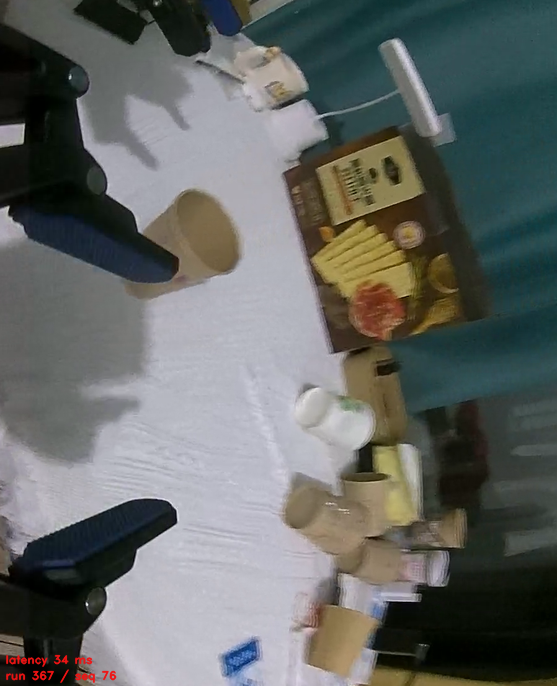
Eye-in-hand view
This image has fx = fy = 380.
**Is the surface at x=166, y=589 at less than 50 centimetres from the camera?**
Yes

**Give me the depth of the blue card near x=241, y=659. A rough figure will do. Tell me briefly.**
Estimated at 28 centimetres.

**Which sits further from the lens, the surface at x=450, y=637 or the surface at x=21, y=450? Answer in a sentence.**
The surface at x=450, y=637 is the farther one.

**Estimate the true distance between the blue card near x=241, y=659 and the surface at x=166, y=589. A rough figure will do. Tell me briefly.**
Approximately 13 centimetres.

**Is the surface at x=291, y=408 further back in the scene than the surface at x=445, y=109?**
No

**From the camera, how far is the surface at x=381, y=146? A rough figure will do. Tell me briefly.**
Maybe 56 centimetres.

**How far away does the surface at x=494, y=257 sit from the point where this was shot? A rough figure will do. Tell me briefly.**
Roughly 61 centimetres.

